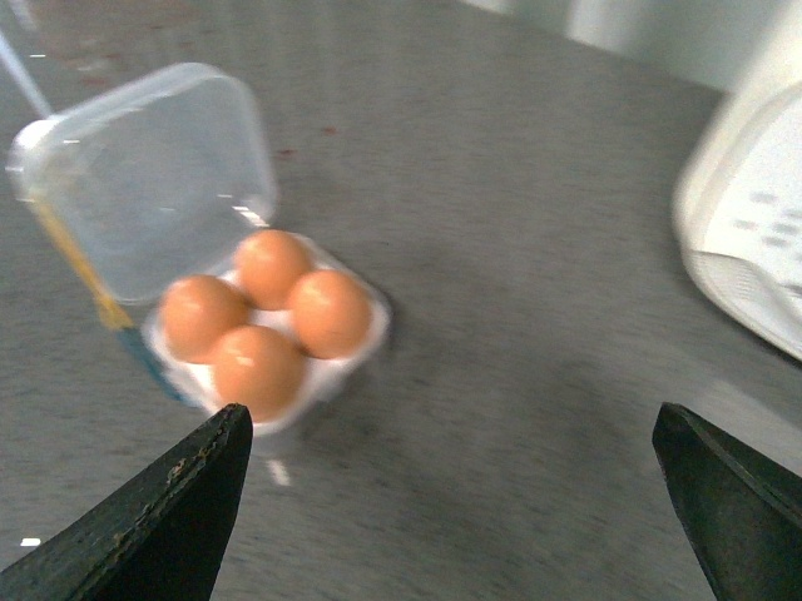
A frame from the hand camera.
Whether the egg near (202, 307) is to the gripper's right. no
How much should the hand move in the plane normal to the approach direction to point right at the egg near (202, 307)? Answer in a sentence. You'd move 10.4 centimeters left and 5.0 centimeters down.
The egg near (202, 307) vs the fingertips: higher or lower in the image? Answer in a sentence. In the image, the egg near (202, 307) appears higher than the fingertips.
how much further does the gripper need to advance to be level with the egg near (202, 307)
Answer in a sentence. That'd be 12.9 centimeters.
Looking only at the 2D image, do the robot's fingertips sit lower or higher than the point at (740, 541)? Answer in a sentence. The robot's fingertips are higher in the 2D image.
